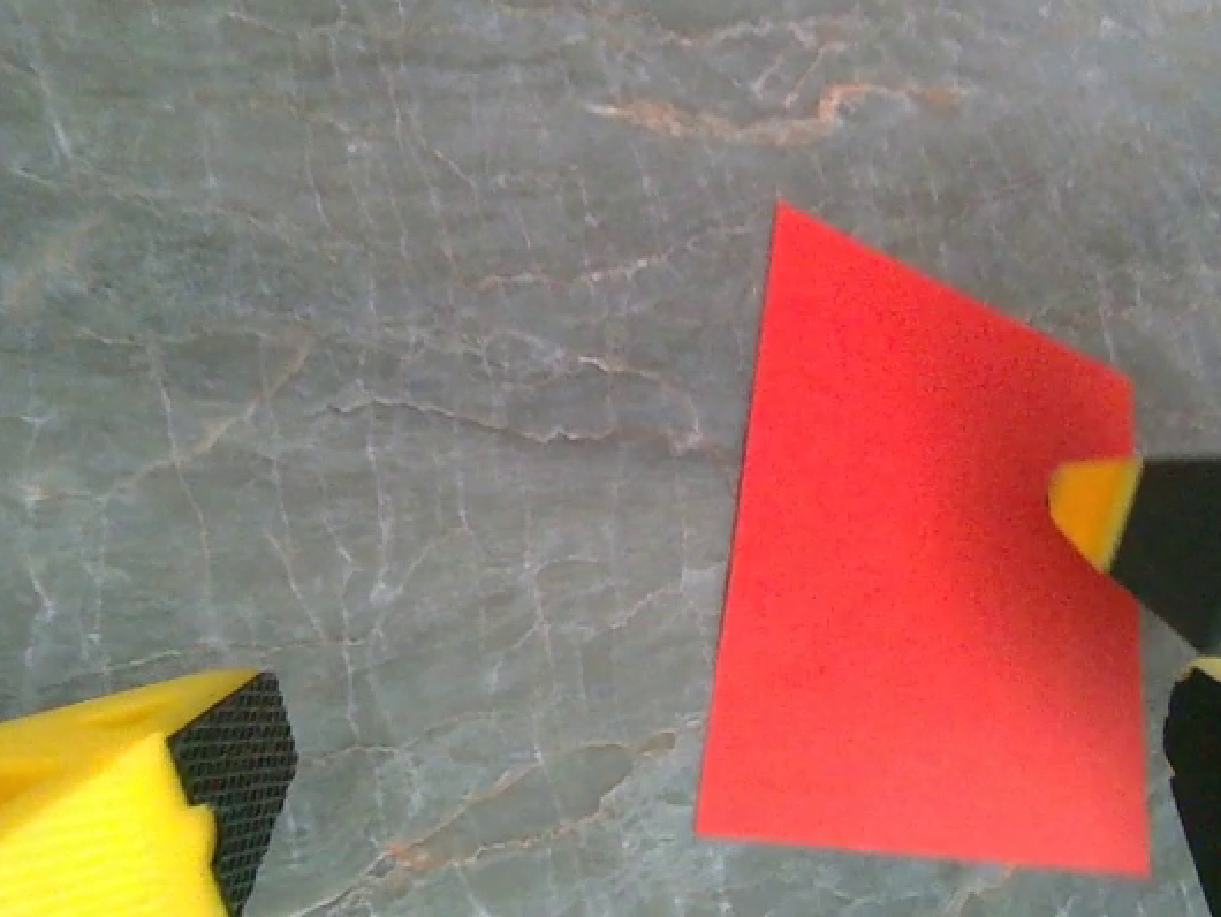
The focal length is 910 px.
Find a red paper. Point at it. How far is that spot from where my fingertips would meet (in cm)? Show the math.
Where the fingertips would meet: at (716, 708), depth ≈ 9.4 cm
Red paper: at (929, 692), depth ≈ 28.3 cm
Forward = object depth - fingertip depth = 28.3 - 9.4 = 18.9 cm
Right of the fingertips ≈ 6.9 cm
Down from the fingertips ≈ 6.5 cm
Total distance = sqrt(forward^2 + right^2 + down^2) = sqrt(18.9^2 + 6.9^2 + 6.5^2) = 21.1 cm
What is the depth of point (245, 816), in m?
0.09
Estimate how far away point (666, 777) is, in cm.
22.9
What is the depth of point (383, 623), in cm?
20.2
